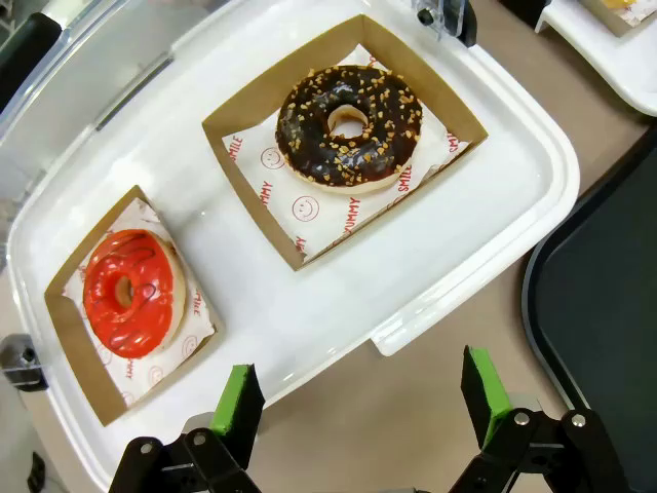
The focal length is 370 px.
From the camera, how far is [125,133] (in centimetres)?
29.4

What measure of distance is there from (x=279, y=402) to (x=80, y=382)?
0.553 feet

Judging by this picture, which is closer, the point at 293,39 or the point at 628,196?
the point at 628,196

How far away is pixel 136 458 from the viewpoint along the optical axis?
0.085 meters

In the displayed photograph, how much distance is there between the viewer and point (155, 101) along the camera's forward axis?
29.0 centimetres

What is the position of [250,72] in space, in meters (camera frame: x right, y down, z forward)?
(-0.063, -0.147, 0.276)

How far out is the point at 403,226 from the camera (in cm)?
23.6

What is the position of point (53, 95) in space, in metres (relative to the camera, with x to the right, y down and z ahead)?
(-0.230, -0.132, 0.231)

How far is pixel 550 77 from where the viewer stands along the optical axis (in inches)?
9.10

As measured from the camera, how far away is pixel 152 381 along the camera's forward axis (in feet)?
0.836

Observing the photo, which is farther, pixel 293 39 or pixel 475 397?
pixel 293 39

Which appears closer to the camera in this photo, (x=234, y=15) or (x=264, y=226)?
(x=264, y=226)

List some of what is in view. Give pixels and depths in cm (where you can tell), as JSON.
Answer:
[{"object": "brown donut", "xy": [349, 127]}, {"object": "red donut", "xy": [130, 293], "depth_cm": 24.7}]

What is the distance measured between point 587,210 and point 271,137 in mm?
231

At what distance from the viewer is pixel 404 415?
0.224 m

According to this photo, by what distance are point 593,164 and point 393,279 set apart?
6.81 inches

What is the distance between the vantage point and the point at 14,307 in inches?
12.27

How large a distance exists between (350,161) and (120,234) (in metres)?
0.173
